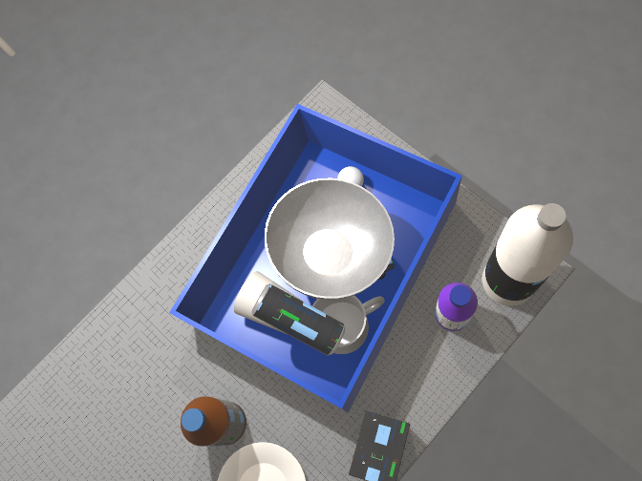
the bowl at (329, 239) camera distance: 101 centimetres
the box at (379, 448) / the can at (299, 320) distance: 21 centimetres
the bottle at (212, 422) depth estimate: 87 centimetres
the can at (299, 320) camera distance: 89 centimetres
